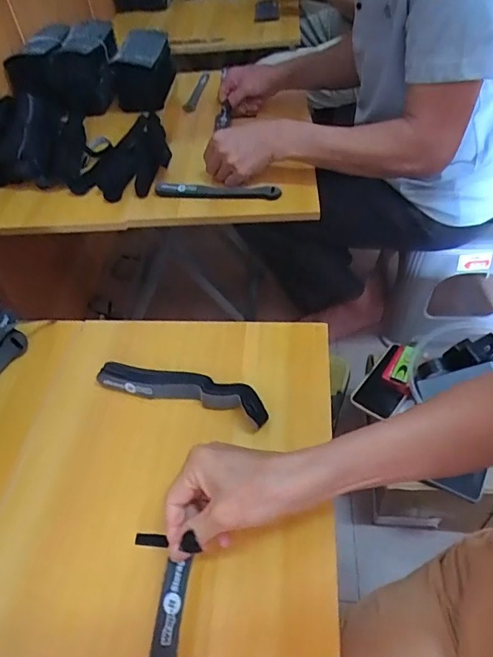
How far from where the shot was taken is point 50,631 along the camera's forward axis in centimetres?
37.1

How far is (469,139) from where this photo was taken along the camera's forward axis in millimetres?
708

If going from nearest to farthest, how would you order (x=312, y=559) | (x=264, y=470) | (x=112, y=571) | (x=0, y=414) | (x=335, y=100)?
(x=264, y=470) < (x=312, y=559) < (x=112, y=571) < (x=0, y=414) < (x=335, y=100)

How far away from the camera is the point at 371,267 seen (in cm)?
111.7

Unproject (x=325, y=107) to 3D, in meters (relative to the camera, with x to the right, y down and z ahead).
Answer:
(0.228, -0.637, 1.320)

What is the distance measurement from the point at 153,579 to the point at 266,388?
21.5 centimetres

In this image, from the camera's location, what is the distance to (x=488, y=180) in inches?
30.51

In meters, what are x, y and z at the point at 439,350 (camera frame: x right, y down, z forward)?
(0.460, 0.053, 1.091)

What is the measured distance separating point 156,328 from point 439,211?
0.539m

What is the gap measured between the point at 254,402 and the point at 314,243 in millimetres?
598

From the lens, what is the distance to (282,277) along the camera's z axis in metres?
1.084

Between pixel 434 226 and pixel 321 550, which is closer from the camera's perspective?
pixel 321 550

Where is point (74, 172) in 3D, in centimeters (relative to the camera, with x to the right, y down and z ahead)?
(-28.9, -26.3, 76.9)

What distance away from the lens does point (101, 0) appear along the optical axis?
135.2 centimetres

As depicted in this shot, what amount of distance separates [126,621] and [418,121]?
655 millimetres

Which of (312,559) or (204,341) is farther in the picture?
(204,341)

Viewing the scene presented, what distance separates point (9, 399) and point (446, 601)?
48.4 cm

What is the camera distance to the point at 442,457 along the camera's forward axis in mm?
345

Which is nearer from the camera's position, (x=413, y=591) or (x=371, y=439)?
(x=371, y=439)

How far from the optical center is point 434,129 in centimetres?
60.9

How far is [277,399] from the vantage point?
50.5 cm

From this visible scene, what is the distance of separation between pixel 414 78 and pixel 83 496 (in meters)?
0.630

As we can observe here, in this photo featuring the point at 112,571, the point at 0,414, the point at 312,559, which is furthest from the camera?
the point at 0,414
